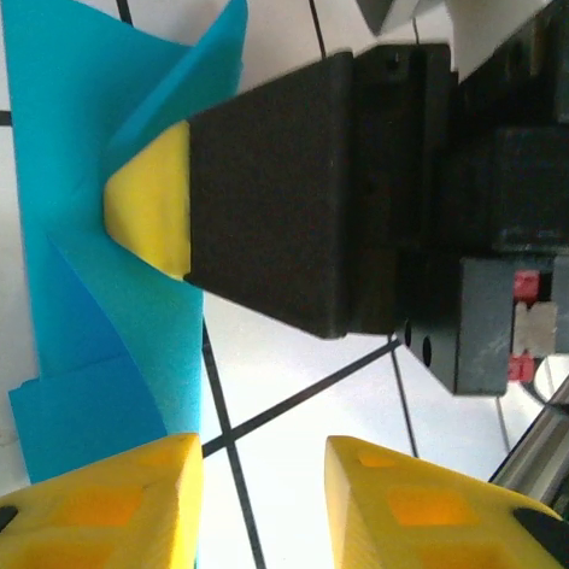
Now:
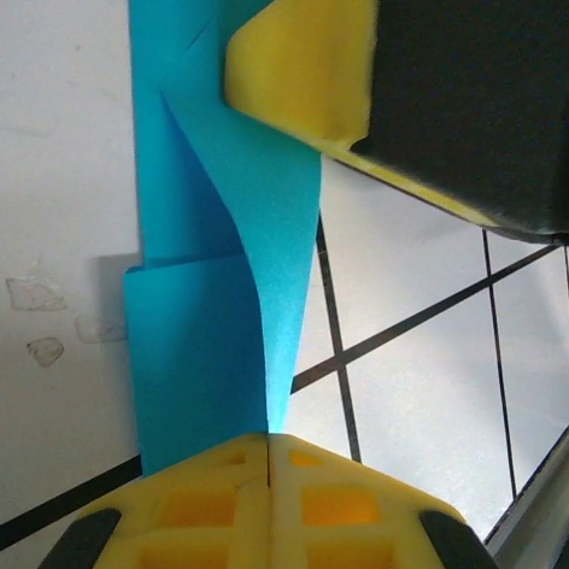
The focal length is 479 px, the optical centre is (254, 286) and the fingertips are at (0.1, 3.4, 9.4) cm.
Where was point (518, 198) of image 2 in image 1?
[310, 315]
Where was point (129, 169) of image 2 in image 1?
[21, 302]
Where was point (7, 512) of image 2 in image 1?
out of view
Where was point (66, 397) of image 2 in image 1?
out of view
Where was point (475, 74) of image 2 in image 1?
[264, 224]
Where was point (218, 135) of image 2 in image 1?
[102, 263]
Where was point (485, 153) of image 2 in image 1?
[281, 282]
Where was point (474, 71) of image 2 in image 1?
[263, 223]
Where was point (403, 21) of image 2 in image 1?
[208, 189]
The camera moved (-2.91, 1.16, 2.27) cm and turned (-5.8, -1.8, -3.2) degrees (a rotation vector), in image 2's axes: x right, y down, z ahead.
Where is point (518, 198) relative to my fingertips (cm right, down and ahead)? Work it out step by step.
Match in image 1: (310, 315)
Lens distortion: small
Corrected for the turn = (310, 315) rotated by (5.8, 1.8, 3.2) degrees = (325, 270)
Disparity in x = 325 - 518 = -193 px
Pixels from centre = 325 - 254 = 71 px
Depth = (focal length * move right - pixels from centre * move ahead) / disparity = (479 * (-2.91) - 71 * 2.27) / (-193) = (-1393.89 - 161.17) / (-193) = -1555.06 / (-193) = 8.1 cm
Right of the camera = (x - centre x) * depth / focal length = (518 - 254) * 8.1 / 479 = 4.5 cm
Down from the camera = (y - centre y) * depth / focal length = (198 - 286) * 8.1 / 479 = -1.5 cm
Offset = (right, down, depth) - fingertips = (4.5, -1.5, 8.1) - (0.1, 3.4, 9.4) = (4.4, -4.9, -1.3) cm
Would the fingertips close on that exact spot? no
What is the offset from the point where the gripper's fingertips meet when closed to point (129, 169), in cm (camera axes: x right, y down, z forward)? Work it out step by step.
Match in image 1: (21, 302)
Lens distortion: small
Corrected for the turn = (21, 302) rotated by (5.8, 1.8, 3.2) degrees = (39, 241)
Disparity in x = 39 - 129 = -90 px
Pixels from centre = 39 - 254 = -215 px
Depth = (focal length * move right - pixels from centre * move ahead) / disparity = (479 * (-2.91) - (-215) * 2.27) / (-90) = (-1393.89 - (-488.05)) / (-90) = -905.84 / (-90) = 10.1 cm
Right of the camera = (x - centre x) * depth / focal length = (129 - 254) * 10.1 / 479 = -2.6 cm
Down from the camera = (y - centre y) * depth / focal length = (169 - 286) * 10.1 / 479 = -2.5 cm
Offset = (right, down, depth) - fingertips = (-2.6, -2.5, 10.1) - (0.1, 3.4, 9.4) = (-2.7, -5.9, 0.7) cm
Would the fingertips close on that exact spot? no
